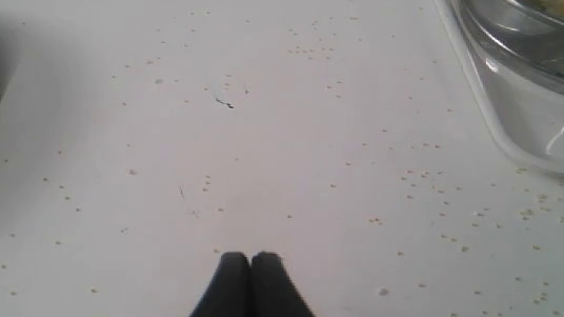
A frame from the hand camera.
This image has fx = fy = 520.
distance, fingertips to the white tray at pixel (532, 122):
25 cm
